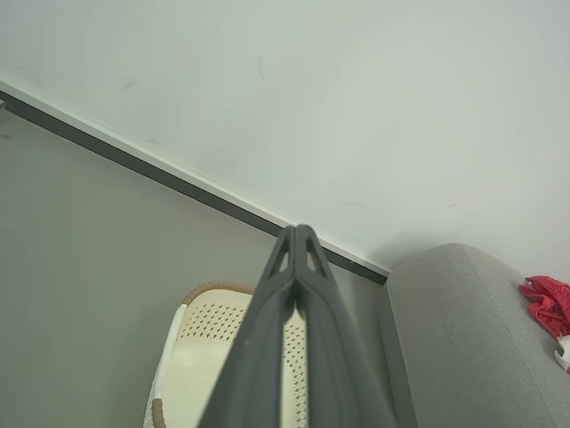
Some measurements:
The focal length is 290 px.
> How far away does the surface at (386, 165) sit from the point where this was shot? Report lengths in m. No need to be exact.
about 0.65 m
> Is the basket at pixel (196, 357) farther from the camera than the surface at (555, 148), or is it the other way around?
the surface at (555, 148)
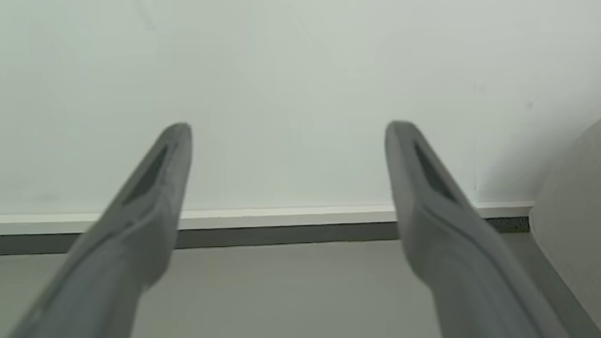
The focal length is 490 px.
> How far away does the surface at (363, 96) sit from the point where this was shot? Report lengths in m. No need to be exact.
about 0.64 m
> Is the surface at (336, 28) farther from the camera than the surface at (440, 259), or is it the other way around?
the surface at (336, 28)
